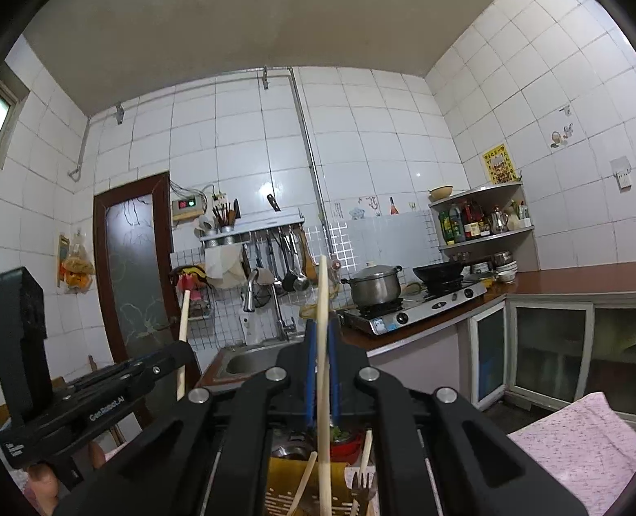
Input: the depth at point [164, 137] (meters)? Leave out the unit.
Output: 1.34
Input: What is the distance between the camera and point [106, 225] (meters)? Leave out the unit.
Output: 1.23
Input: Along the viewing direction, how far away is point [468, 174] (meters)? Leave out the unit.
Output: 1.78
Input: Compared with point [447, 260], is point [206, 284] farther from the camera?
Output: no
Input: Please tell me the depth of point [282, 84] as seen from the camera. [meters] Leave out the unit.
Output: 1.55
Input: What distance is point [238, 292] from the camera at (meters)? Leave out the unit.
Output: 1.36
